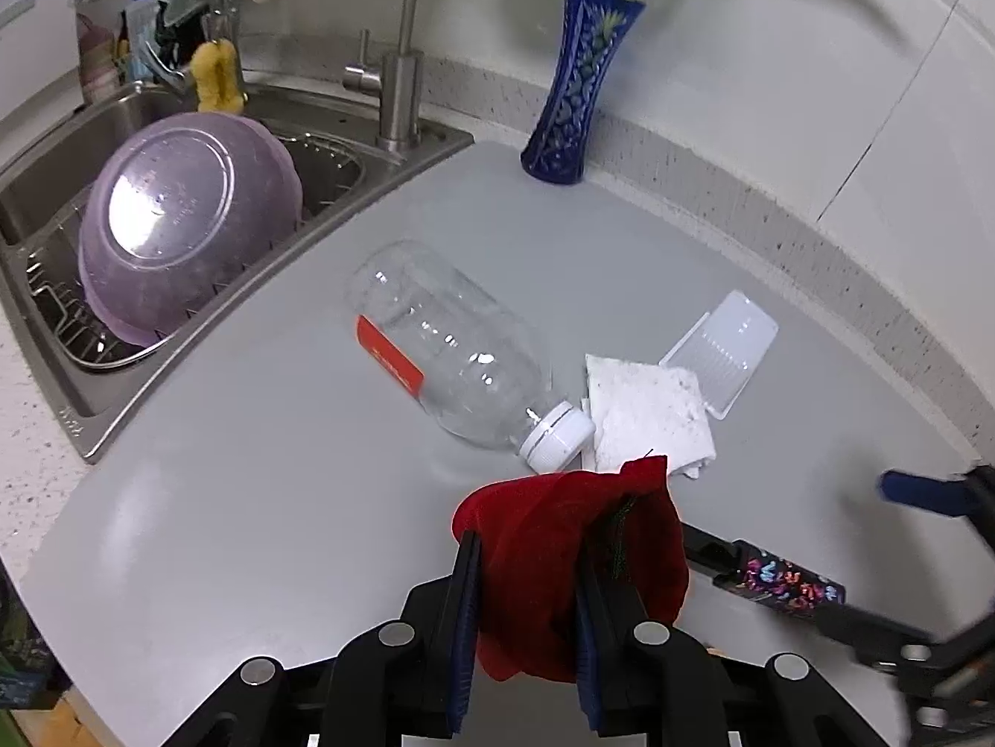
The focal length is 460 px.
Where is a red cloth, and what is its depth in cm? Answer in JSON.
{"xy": [532, 522], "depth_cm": 10.3}
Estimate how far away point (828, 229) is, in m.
0.31
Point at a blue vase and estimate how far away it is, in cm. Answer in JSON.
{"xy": [556, 126], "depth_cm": 30.0}
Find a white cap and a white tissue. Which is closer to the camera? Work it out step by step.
White cap: pixel (564, 429), depth: about 18.2 cm
White tissue: pixel (648, 408), depth: about 22.2 cm
Depths: 18.2 < 22.2
Closer to the camera: white cap
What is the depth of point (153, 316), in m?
0.23
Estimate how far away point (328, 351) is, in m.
0.23
